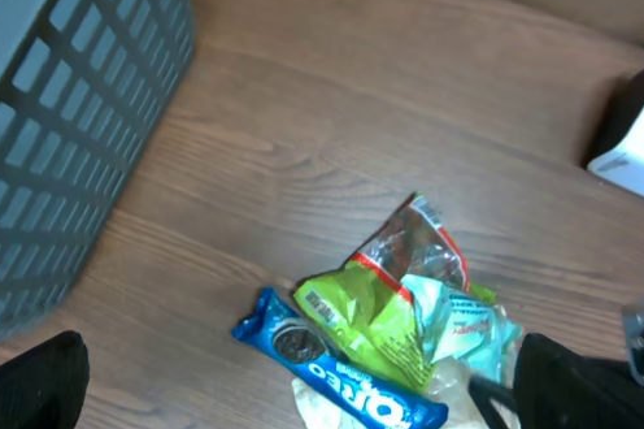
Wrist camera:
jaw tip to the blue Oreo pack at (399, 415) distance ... 29.6 centimeters
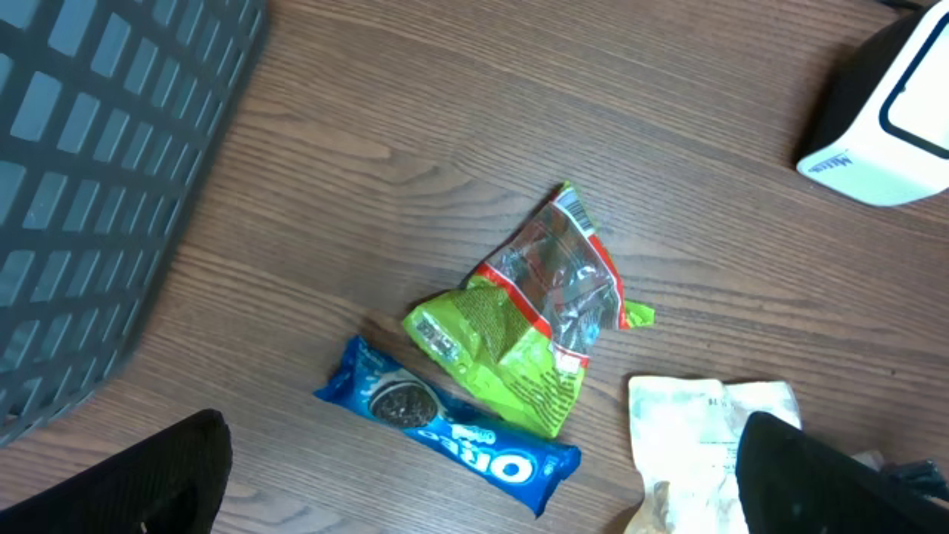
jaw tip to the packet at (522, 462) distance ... 26.9 centimeters
